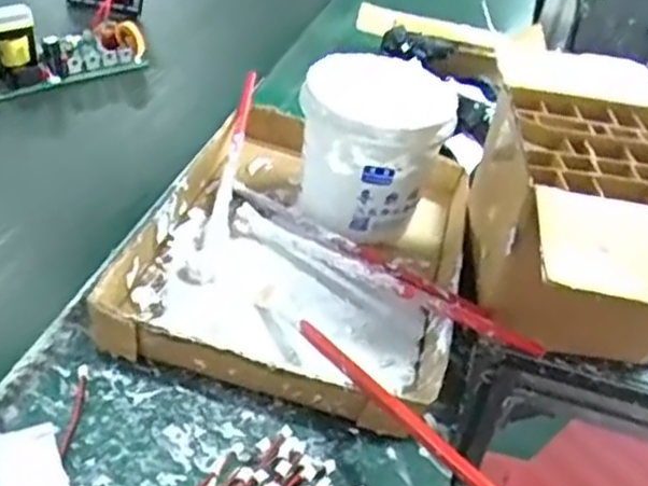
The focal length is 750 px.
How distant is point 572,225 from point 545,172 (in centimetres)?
6.2

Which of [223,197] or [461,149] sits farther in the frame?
[461,149]

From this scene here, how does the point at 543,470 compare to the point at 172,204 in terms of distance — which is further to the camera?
the point at 543,470

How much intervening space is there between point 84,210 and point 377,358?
385mm

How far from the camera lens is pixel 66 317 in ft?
1.742

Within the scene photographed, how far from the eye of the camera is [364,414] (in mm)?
476

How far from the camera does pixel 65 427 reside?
455 mm

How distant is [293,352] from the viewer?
0.519 m

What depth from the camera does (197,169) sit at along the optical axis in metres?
0.655

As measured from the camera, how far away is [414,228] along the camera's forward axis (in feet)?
2.300

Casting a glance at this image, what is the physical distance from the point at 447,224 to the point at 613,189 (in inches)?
7.19

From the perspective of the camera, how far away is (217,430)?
1.548 feet

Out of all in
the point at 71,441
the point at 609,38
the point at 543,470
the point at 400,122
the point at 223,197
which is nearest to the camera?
the point at 71,441

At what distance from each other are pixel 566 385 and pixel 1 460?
395 mm

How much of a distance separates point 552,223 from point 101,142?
0.523 m

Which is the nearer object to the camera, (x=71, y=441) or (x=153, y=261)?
(x=71, y=441)

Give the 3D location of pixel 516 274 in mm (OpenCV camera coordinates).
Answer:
(130, 21, 506)

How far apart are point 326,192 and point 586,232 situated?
231 millimetres

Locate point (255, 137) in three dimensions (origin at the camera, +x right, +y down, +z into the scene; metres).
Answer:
(-0.068, -0.105, 0.749)

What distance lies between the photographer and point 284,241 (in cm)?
60.5

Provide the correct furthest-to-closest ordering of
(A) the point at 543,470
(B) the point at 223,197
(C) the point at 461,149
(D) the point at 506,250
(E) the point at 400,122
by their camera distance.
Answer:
(A) the point at 543,470
(C) the point at 461,149
(B) the point at 223,197
(E) the point at 400,122
(D) the point at 506,250

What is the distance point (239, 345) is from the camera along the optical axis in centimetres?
53.1

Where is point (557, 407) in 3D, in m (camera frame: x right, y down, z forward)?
(0.184, 0.130, 0.592)
